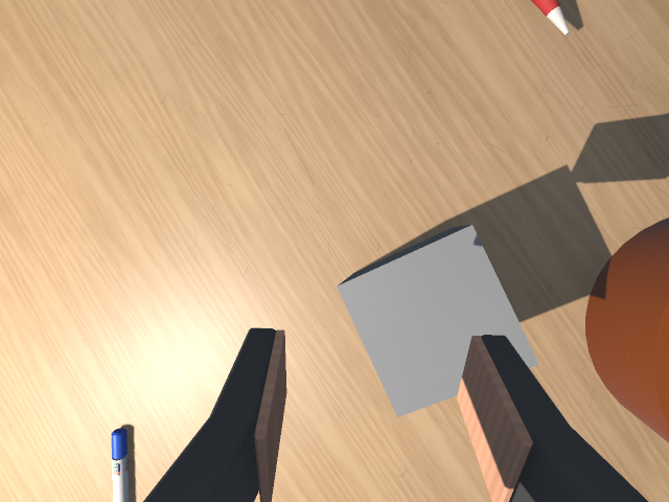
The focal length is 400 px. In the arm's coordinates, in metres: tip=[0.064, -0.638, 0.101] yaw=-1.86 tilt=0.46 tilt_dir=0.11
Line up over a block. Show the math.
Block: at (430, 316)
Going straight down, the gripper lands at: (388, 310)
Offset right in the picture ≈ 0.014 m
Offset up in the picture ≈ -0.001 m
Picture right, in the arm's axes = (cos(yaw), sin(yaw)) = (cos(-1.86), sin(-1.86)) = (-0.285, -0.958)
Picture up, in the arm's axes = (-sin(yaw), cos(yaw)) = (0.958, -0.285)
Move = offset right × picture right + offset up × picture up = 0.014 × (-0.285, -0.958) + (-0.001) × (0.958, -0.285) = (-0.005, -0.013) m
New position = tip + move = (0.064, -0.638) + (-0.005, -0.013) = (0.059, -0.651) m
Length of the move = √((-0.005)² + (-0.013)²) = 0.014 m
Lined up to begin with (within 0.02 m)? 0.014 < 0.02, so yes
